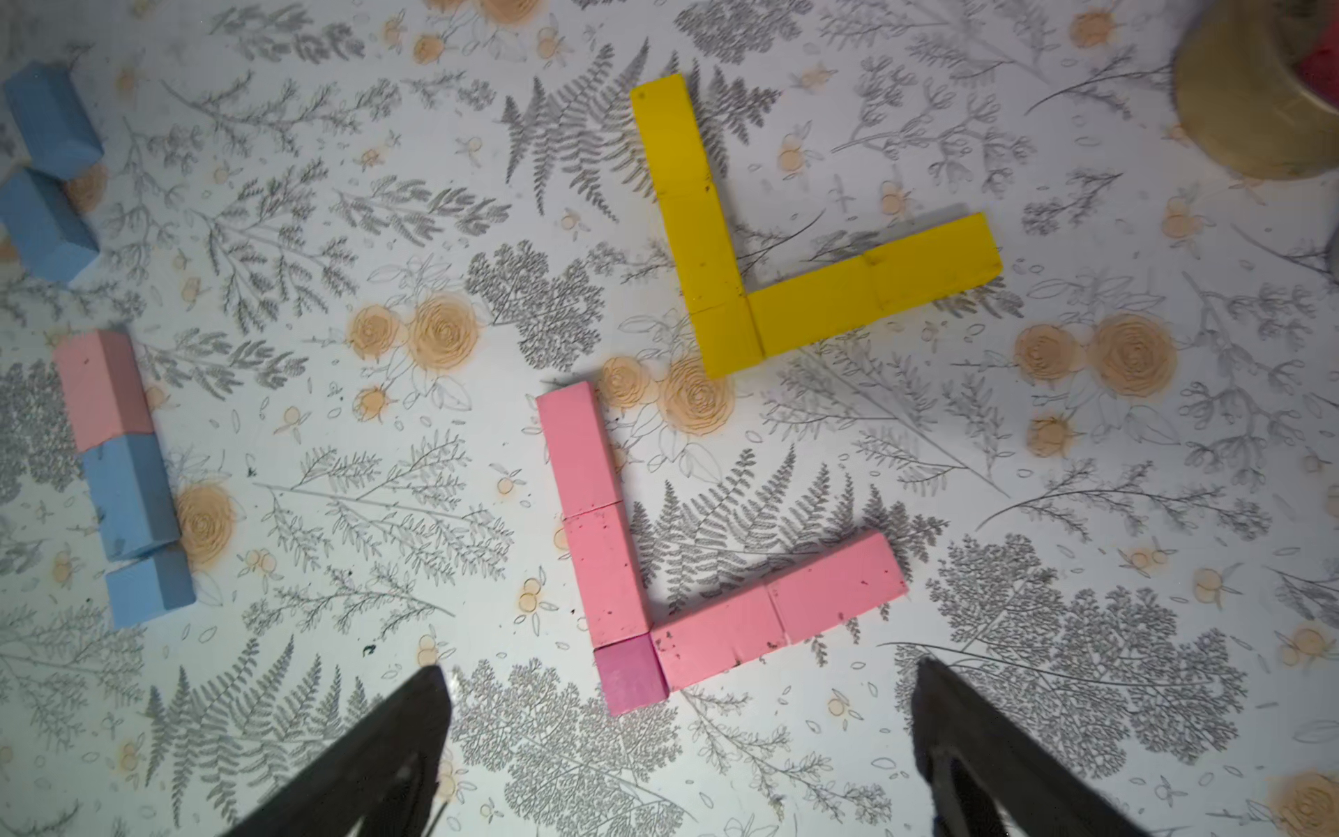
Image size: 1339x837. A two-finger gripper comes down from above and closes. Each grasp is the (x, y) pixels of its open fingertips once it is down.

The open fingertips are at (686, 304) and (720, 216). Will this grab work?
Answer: No

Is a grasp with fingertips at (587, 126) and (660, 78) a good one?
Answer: No

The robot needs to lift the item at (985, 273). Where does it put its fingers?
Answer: [[794, 266], [804, 368]]

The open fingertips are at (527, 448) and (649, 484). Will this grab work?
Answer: Yes

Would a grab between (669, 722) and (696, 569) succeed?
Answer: Yes

